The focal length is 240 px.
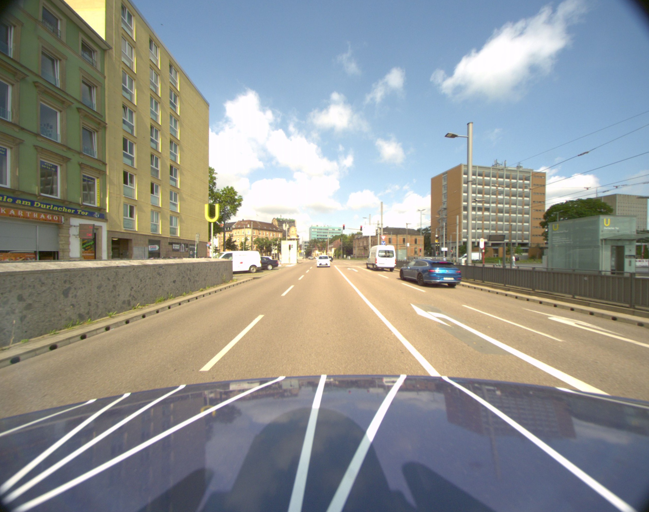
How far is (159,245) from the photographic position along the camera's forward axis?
2335 centimetres

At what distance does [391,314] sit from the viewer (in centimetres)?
666

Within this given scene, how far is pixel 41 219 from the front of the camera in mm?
13505

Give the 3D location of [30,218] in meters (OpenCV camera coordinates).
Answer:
(-16.26, -2.06, 13.00)

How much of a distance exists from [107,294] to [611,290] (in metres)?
13.3

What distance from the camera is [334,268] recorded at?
28206 millimetres

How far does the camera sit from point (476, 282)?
8960 mm

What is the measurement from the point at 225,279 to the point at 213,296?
8.64ft

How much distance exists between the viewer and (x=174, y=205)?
25863 millimetres

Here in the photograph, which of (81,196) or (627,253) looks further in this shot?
(81,196)

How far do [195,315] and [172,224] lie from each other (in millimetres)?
23035

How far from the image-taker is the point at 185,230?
90.3ft

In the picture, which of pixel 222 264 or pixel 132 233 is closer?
pixel 222 264

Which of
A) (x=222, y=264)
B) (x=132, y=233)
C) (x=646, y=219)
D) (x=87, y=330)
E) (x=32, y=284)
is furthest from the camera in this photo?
(x=132, y=233)

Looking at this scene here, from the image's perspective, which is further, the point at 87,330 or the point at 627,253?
the point at 627,253

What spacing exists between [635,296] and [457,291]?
418 cm

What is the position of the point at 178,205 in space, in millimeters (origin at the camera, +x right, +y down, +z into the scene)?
(-16299, -5564, 26201)

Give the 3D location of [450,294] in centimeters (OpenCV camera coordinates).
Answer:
(571, 174, 1062)

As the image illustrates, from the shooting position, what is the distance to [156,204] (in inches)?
909

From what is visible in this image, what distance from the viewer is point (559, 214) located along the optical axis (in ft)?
243

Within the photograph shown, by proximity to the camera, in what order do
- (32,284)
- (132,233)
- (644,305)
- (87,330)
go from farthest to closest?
(132,233), (644,305), (87,330), (32,284)

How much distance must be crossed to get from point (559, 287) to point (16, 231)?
82.8 feet

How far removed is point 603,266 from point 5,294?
27186 mm
